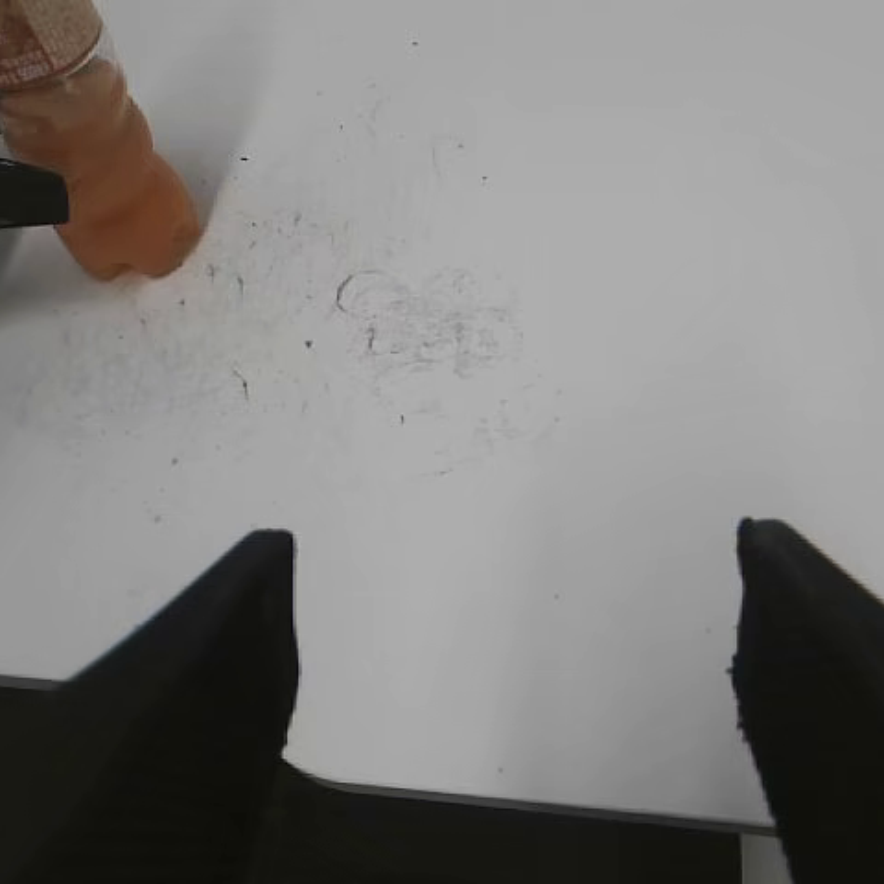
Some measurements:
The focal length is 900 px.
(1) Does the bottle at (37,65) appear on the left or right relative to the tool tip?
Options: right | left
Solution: left
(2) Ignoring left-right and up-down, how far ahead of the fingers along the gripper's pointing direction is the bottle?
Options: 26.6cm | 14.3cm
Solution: 26.6cm
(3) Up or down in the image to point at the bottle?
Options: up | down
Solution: up
